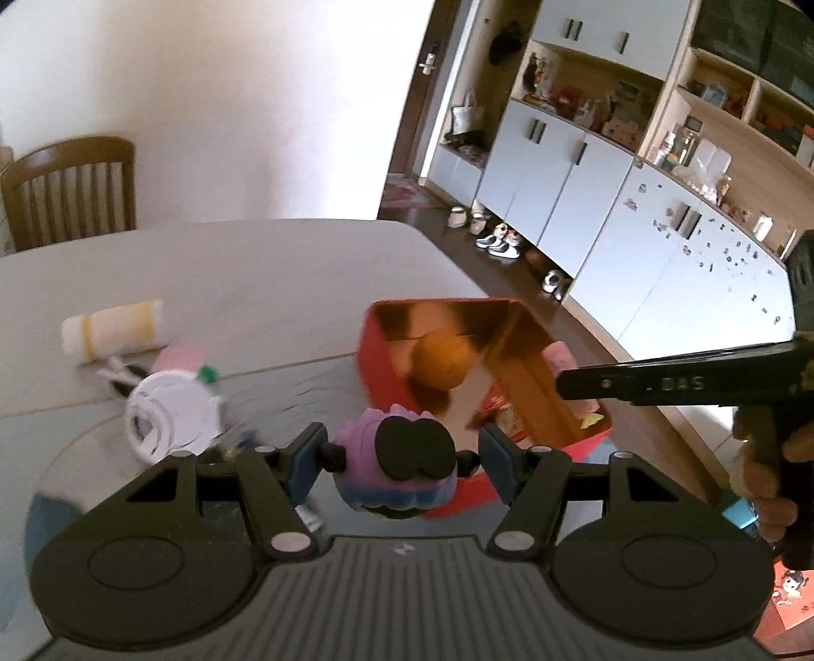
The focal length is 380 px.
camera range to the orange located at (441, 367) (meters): 0.318
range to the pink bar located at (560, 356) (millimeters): 231
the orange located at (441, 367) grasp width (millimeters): 52
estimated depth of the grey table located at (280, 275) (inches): 17.1
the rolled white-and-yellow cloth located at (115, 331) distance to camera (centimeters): 26.2
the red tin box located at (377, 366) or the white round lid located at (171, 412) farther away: red tin box
